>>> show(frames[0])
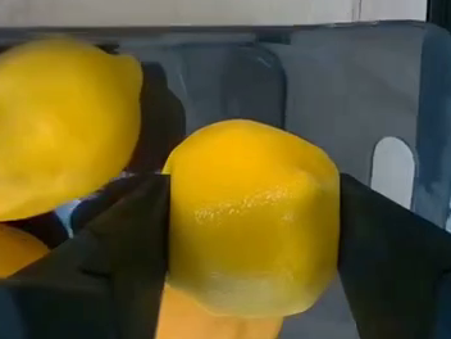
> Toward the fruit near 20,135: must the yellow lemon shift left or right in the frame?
left
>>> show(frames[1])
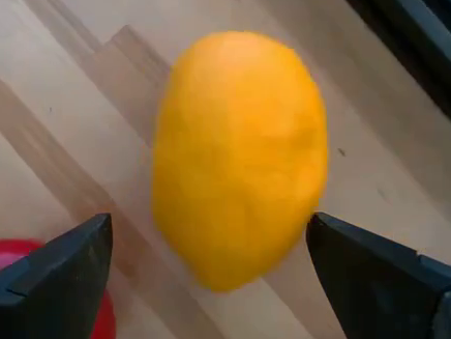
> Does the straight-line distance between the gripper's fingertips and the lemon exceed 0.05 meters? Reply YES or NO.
NO
